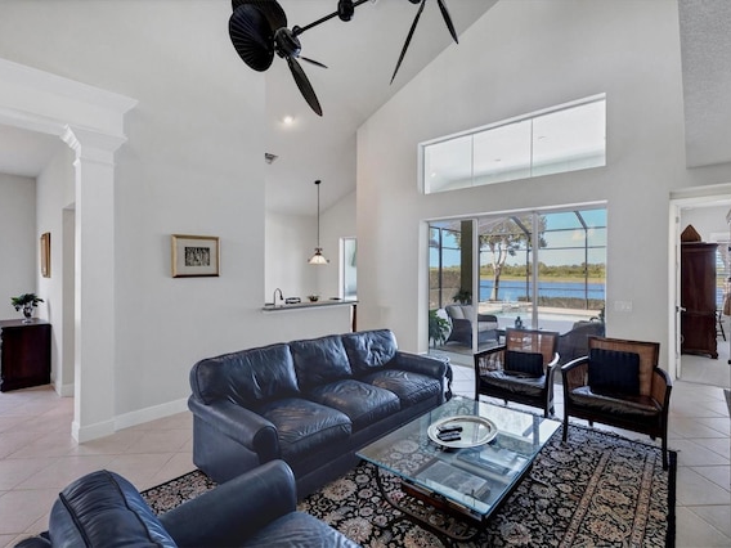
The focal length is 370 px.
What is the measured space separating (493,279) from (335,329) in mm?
2533

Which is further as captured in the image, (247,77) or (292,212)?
(292,212)

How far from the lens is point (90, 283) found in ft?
10.8

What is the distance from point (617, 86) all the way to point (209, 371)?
17.5 ft

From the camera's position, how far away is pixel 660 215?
13.7ft

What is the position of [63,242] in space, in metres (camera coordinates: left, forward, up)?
(3.49, 4.29, 0.36)

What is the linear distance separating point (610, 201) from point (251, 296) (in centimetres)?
453

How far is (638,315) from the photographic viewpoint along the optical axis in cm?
434

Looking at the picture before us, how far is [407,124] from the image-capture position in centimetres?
639

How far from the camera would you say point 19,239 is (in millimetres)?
5605

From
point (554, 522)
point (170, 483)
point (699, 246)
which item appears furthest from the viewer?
point (699, 246)

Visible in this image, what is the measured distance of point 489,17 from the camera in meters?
5.37

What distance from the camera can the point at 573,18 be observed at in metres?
4.67

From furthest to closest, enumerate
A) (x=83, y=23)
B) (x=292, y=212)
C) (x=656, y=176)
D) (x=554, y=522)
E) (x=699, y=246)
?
(x=292, y=212)
(x=699, y=246)
(x=656, y=176)
(x=83, y=23)
(x=554, y=522)

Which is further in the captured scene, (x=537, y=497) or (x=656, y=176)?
(x=656, y=176)

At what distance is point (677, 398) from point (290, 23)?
628 cm

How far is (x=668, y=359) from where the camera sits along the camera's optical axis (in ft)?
13.9

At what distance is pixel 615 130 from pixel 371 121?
12.9 feet

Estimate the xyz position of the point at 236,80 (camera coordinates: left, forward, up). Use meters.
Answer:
(1.51, 4.34, 2.27)

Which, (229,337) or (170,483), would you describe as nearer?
(170,483)

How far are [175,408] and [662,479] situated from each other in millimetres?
4273

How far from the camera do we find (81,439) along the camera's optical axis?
3.22 m

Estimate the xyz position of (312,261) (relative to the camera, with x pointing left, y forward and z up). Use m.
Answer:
(1.10, 7.62, 0.25)
